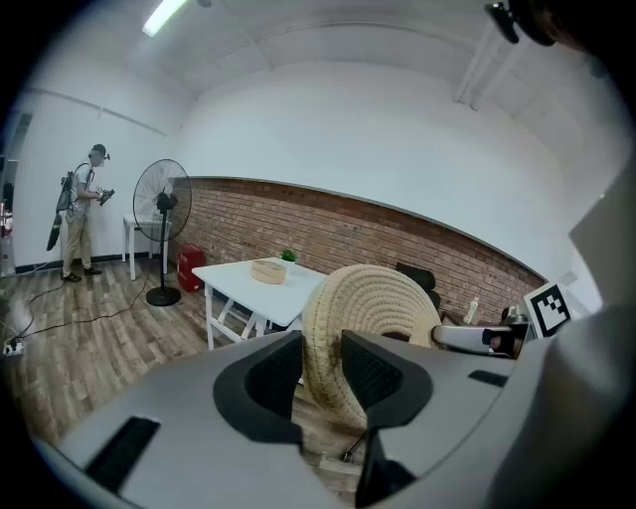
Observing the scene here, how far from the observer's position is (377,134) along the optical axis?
965 millimetres

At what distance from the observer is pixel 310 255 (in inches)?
52.00

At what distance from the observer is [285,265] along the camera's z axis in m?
0.988

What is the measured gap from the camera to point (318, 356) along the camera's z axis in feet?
0.337

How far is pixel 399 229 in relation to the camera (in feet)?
3.680

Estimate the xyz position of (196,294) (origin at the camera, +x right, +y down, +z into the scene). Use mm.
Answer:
(-1528, 487, 1520)

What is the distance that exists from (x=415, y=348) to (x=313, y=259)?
1.249m

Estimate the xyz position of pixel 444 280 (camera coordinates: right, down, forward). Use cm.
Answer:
(106.2, 21.6, 105.1)

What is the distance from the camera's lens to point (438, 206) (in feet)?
2.997

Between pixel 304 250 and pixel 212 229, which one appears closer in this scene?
pixel 304 250

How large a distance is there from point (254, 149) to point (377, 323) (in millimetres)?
1739

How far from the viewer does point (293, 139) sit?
3.760 ft

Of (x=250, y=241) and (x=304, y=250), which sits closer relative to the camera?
(x=304, y=250)

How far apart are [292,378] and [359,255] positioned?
46.62 inches

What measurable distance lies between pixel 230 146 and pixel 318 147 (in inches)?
42.75

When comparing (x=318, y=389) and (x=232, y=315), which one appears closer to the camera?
(x=318, y=389)

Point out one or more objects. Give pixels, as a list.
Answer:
- standing fan (164,214)

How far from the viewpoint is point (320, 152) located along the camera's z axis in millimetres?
1098
